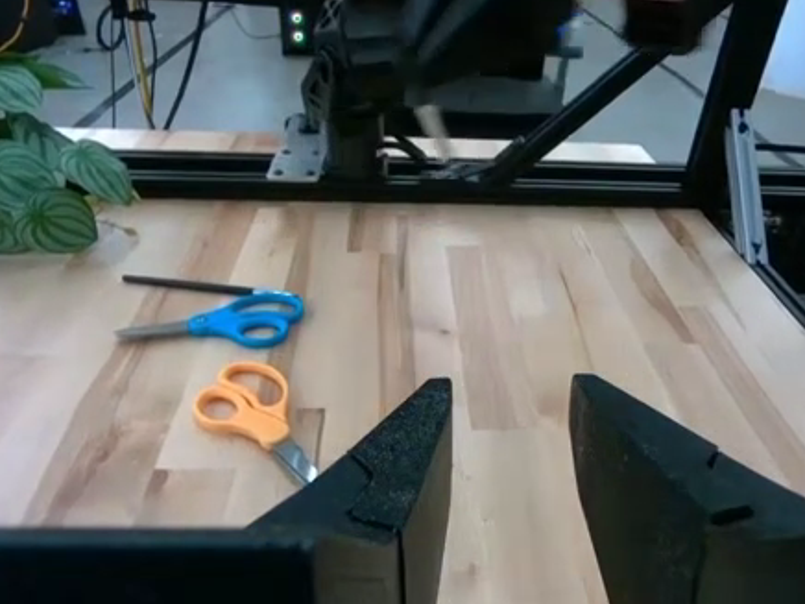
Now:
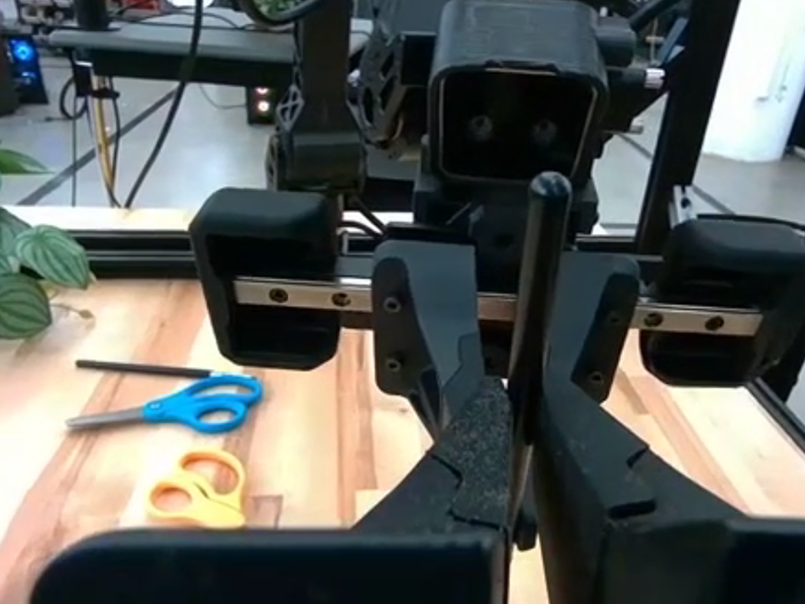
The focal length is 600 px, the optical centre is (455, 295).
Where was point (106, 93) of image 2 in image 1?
[142, 15]
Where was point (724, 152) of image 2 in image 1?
[780, 88]
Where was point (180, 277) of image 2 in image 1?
[220, 198]
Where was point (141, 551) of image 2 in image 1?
on the gripper
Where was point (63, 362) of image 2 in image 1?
[111, 277]
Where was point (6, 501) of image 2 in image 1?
[63, 404]
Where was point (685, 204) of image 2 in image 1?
[743, 129]
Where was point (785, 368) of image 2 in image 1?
out of view
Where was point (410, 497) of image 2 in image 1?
on the gripper
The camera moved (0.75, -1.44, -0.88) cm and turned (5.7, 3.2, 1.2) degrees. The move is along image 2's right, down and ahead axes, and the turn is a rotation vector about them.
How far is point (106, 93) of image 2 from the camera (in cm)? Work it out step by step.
Same point in image 1: (142, 15)
Lens distortion: small
Corrected for the turn = (142, 15) rotated by (-5.7, -3.2, -1.2) degrees = (107, 84)
Parallax in y = 84 − 93 = -9 px, too small to triangulate
Estimated depth ≈ 104.3 cm
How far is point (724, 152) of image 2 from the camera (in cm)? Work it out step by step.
Same point in image 1: (780, 88)
Lens distortion: small
Corrected for the turn = (780, 88) rotated by (-5.7, -3.2, -1.2) degrees = (726, 151)
Parallax in x = 726 − 724 = 2 px, too small to triangulate
Estimated depth ≈ 387.4 cm
